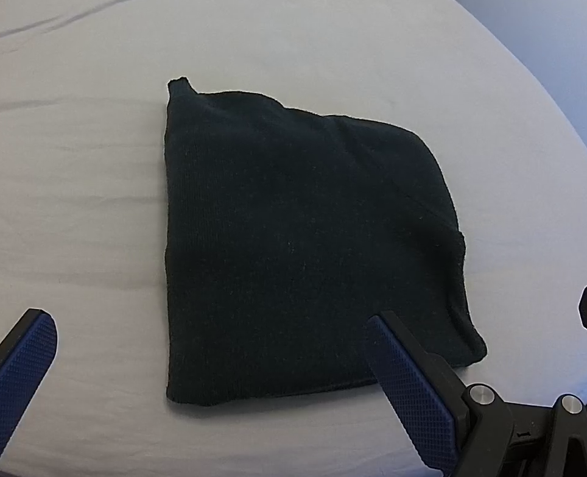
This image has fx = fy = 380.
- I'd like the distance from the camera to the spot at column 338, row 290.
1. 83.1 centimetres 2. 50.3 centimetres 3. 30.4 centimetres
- 3
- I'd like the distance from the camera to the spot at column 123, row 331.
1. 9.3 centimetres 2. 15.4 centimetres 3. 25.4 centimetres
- 3
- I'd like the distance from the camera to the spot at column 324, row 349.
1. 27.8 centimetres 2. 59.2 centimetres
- 1
